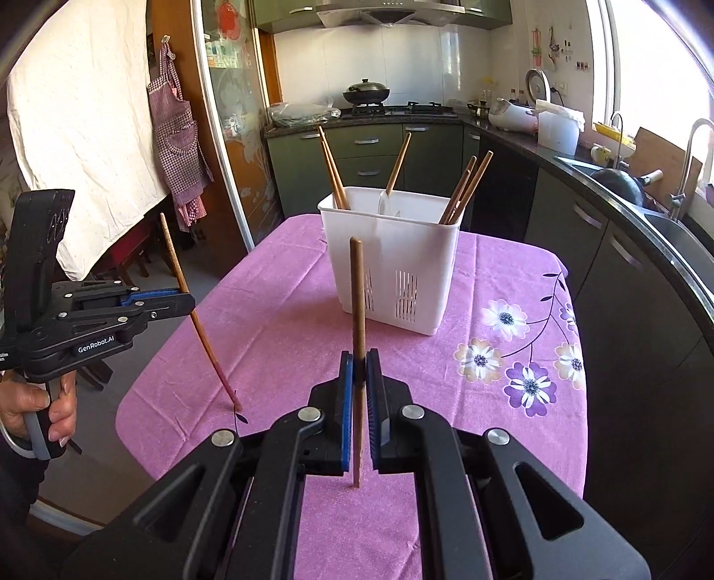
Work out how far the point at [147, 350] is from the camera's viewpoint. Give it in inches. 50.1 inches
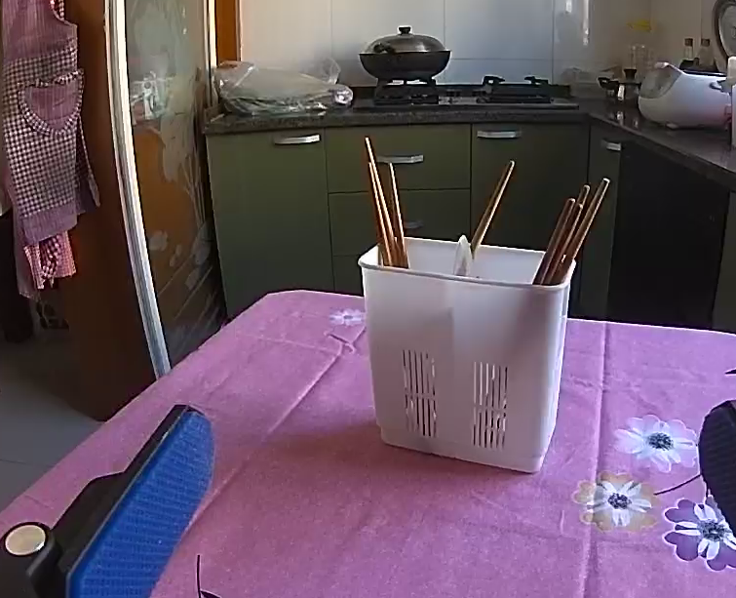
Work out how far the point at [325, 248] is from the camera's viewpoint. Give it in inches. 79.9 inches
